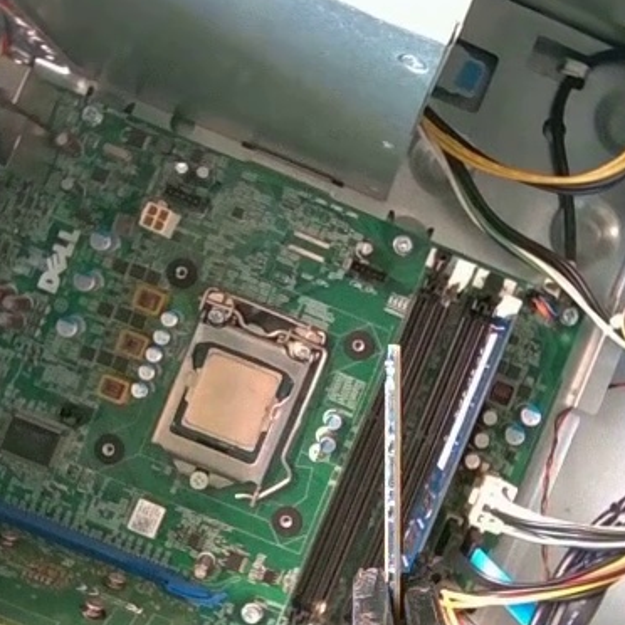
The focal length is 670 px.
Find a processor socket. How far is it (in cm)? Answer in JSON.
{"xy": [242, 388], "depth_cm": 25.8}
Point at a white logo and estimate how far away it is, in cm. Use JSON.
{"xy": [66, 237], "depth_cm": 26.0}
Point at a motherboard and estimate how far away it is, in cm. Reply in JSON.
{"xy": [126, 471], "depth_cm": 26.1}
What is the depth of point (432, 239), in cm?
27.6
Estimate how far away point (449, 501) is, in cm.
26.0
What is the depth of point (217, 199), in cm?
26.3
